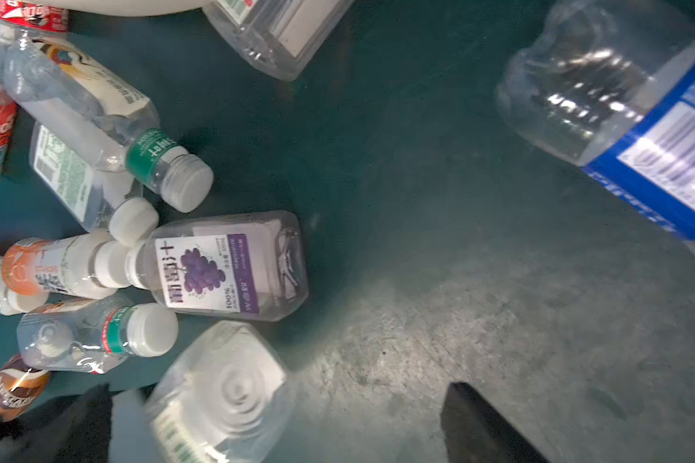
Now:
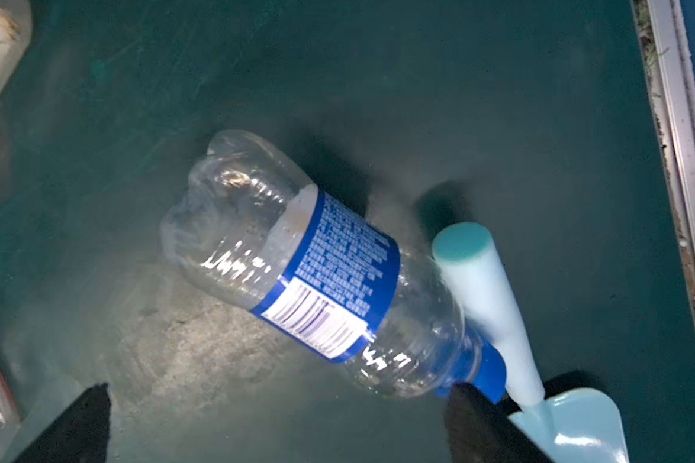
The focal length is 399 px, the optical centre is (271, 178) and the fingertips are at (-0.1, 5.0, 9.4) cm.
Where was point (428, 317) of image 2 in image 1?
out of view
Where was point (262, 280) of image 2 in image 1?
[614, 125]
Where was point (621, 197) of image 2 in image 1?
out of view
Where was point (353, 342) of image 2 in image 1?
out of view
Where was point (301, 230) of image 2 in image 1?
[689, 61]
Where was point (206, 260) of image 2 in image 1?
[552, 95]
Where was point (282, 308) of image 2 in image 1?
[652, 144]
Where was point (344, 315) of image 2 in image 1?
out of view
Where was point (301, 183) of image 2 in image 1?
[685, 35]
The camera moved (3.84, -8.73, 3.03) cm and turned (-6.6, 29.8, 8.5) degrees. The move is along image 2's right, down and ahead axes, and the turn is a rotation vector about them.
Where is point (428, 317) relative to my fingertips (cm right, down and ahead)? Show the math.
In image 1: out of view, so can't triangulate
Estimated depth: about 15.2 cm
Right of the camera: about 6.0 cm
Down from the camera: about 5.0 cm
Offset = (right, down, depth) - fingertips = (6.0, 5.0, 15.2) - (-0.1, 5.0, 9.4) = (6.1, 0.0, 5.8) cm
Is that point where the fingertips would close? no
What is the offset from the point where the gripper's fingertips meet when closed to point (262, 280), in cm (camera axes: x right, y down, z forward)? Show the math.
In image 1: (614, 125)
Lens distortion: small
Without the rotation = (614, 125) rotated by (6.6, -29.8, -8.5) degrees = (341, 68)
Disparity in y = 68 - 280 = -212 px
Pixels from centre = 68 - 178 = -110 px
Depth = (focal length * move down - pixels from centre * move ahead) / disparity = (399 * (-8.73) - (-110) * 3.03) / (-212) = (-3483.27 - (-333.3)) / (-212) = -3149.97 / (-212) = 14.9 cm
Right of the camera: about -0.3 cm
Down from the camera: about 3.6 cm
Offset = (right, down, depth) - fingertips = (-0.3, 3.6, 14.9) - (-0.1, 5.0, 9.4) = (-0.2, -1.4, 5.5) cm
Is that point where the fingertips would close? no
